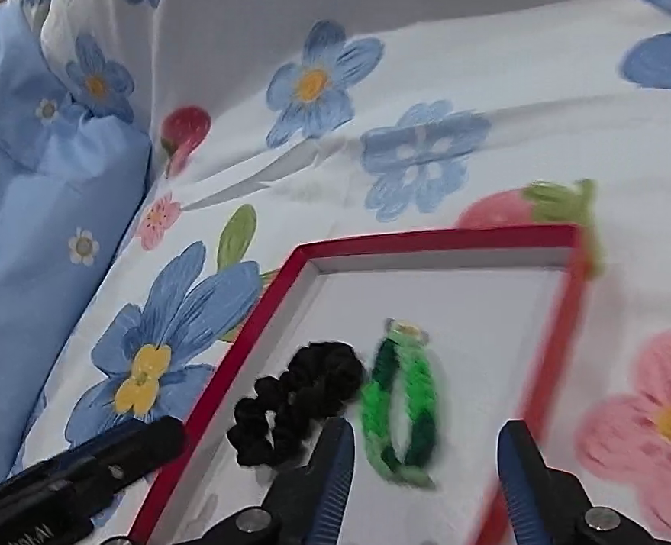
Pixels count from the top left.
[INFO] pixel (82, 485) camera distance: 0.140 metres.
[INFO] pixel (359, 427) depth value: 0.233 metres.
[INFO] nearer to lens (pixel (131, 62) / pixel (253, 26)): Pixel (253, 26).
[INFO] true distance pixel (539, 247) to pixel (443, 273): 0.063 metres.
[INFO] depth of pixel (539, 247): 0.219 metres.
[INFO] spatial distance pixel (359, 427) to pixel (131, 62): 0.579 metres.
